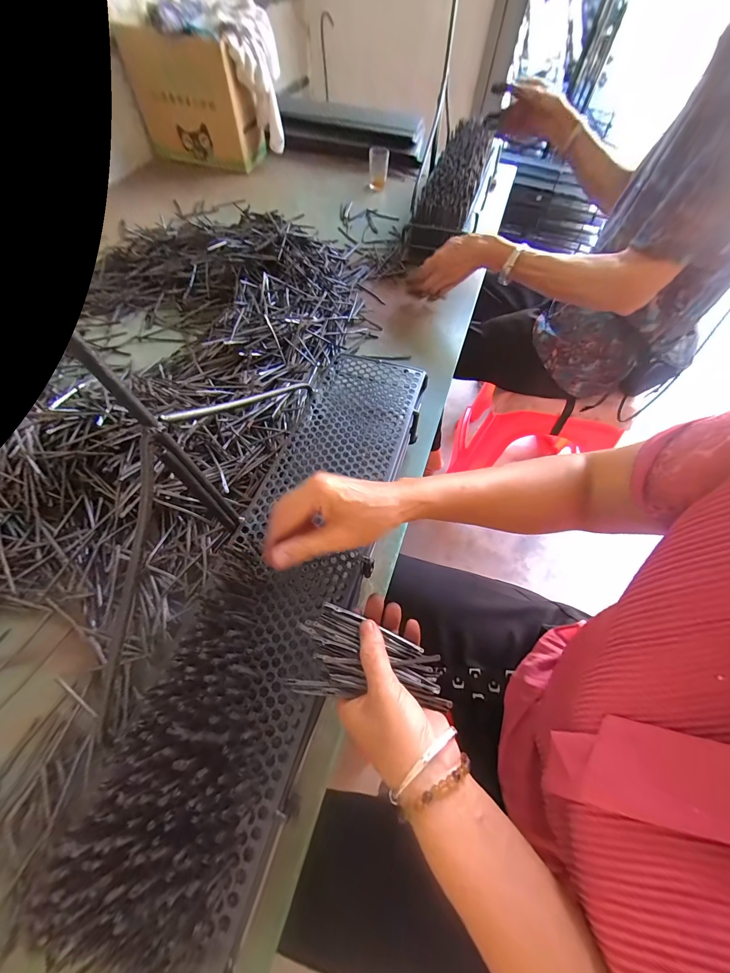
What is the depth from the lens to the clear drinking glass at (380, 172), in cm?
92.1
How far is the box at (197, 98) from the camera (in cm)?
91.8
